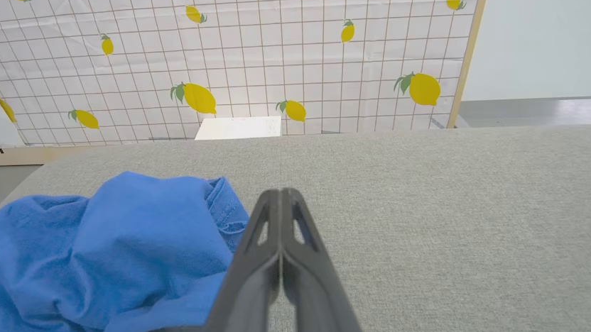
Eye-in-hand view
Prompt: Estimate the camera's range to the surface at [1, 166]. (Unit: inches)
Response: 42.0 in.

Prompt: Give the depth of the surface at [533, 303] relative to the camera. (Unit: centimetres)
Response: 23.5 cm.

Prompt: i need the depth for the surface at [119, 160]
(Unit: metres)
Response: 0.418 m.

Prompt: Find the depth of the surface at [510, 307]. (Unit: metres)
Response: 0.233 m.

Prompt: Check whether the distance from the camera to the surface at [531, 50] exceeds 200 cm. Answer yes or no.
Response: No.

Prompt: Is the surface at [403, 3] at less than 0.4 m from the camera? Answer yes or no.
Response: No.

